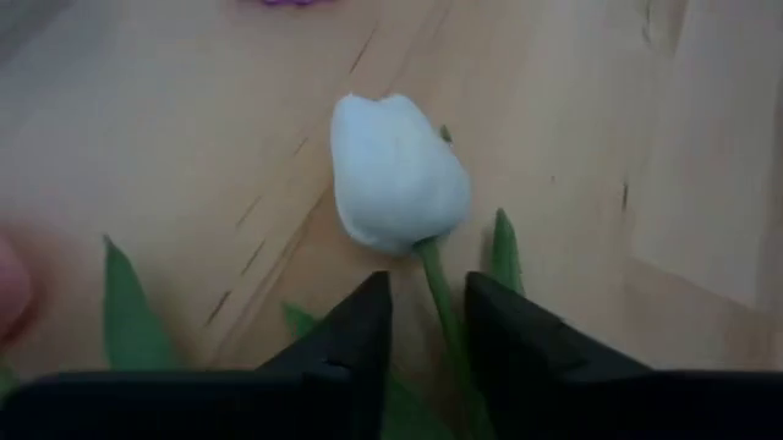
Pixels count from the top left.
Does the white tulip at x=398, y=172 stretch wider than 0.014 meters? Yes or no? yes
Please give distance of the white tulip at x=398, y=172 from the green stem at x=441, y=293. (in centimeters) Just about 3.4 centimeters.
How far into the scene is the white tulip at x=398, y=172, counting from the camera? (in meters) Approximately 0.092 meters.
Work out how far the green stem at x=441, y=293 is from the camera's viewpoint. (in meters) Looks like 0.103 meters.
